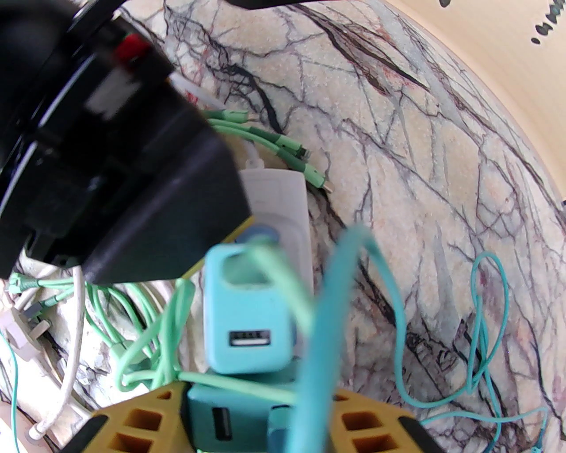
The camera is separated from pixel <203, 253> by 4.0 inches.
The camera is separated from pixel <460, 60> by 8.0 inches.
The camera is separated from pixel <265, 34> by 8.3 inches.
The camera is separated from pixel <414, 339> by 5.8 inches.
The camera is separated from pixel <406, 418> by 2.2 inches.
